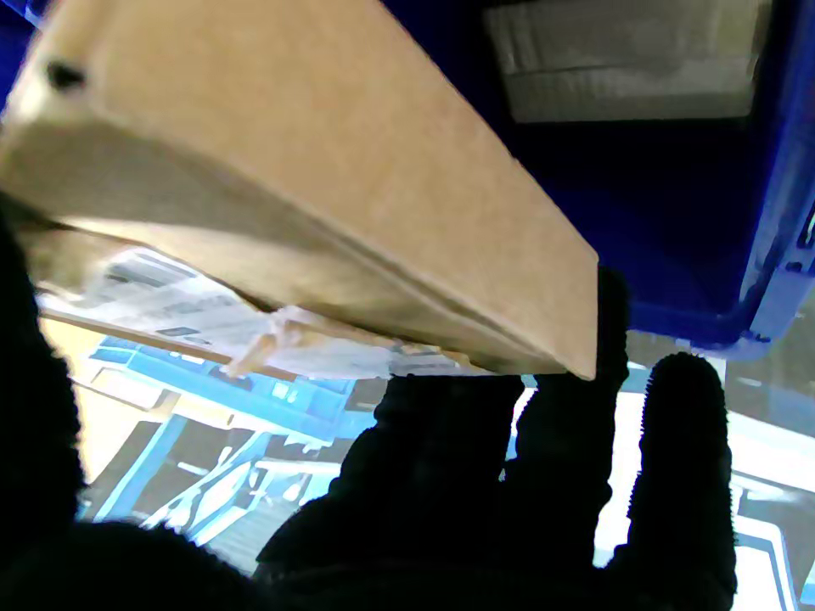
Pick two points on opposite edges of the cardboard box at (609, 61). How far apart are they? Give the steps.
Real span ≈ 12.2 cm
Opposite edges: (498, 61), (757, 61)
Apparent span = 757 − 498 = 259 px
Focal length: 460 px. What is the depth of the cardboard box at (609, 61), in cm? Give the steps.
Depth = focal length × real span ÷ apparent span = 460 × 12.2 ÷ 259 = 21.7 cm
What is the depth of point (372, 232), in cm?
5.8
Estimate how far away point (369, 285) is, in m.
0.065
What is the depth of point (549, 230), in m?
0.091
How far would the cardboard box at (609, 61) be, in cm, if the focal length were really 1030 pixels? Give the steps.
Depth = focal length × real span ÷ apparent span = 1030 × 12.2 ÷ 259 = 48.5 cm
